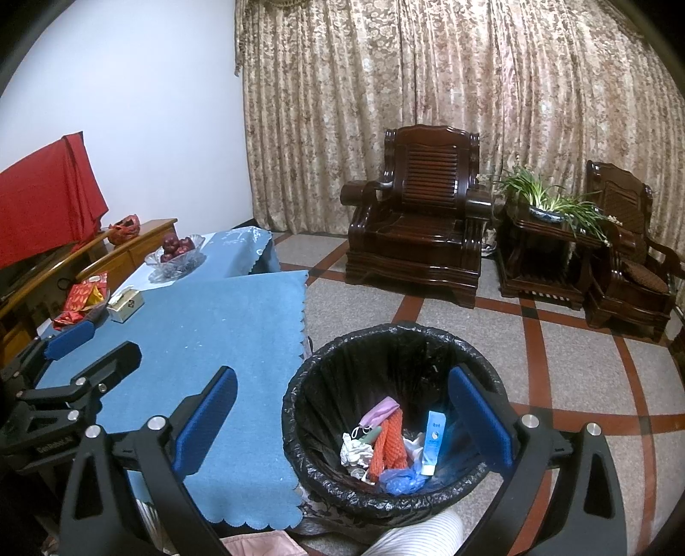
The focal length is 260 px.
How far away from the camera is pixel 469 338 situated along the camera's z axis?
114.9 cm

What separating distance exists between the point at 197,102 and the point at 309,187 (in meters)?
1.433

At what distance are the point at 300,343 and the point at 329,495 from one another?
12.40 inches

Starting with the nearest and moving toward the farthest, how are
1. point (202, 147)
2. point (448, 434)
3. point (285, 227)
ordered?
point (448, 434) → point (202, 147) → point (285, 227)

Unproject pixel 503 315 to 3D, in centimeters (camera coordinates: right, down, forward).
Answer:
(88.7, 13.1, 126.3)

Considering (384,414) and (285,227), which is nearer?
(384,414)

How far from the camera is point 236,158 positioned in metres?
2.312

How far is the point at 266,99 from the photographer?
2.020m

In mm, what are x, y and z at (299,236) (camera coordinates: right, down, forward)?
(-435, -551, 2555)

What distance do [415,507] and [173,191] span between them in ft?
7.956

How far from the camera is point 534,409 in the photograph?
75.6cm

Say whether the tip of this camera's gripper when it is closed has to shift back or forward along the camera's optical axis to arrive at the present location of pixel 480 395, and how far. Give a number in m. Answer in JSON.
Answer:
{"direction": "back", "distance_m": 0.044}

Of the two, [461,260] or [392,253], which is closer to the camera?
[461,260]

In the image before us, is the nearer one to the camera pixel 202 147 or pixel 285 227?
pixel 202 147

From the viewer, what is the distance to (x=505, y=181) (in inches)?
54.32

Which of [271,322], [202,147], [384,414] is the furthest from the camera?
[202,147]

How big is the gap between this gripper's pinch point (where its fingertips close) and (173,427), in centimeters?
8.6

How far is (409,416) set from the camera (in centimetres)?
51.0

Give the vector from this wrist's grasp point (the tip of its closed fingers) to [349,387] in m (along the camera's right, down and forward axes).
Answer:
(0.011, 0.147, 0.353)

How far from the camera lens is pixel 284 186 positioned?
8.061ft

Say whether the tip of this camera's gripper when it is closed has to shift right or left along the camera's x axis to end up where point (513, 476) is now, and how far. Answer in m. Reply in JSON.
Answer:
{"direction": "right", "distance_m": 0.045}

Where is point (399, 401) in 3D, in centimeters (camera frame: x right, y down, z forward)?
(12.1, 23.6, 52.2)

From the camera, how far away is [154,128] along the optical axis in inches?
54.51

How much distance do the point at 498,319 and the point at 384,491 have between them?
1.178 m

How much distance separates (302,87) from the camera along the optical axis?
1.845 metres

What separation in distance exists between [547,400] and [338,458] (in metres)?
0.916

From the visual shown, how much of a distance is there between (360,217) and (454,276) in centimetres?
62.7
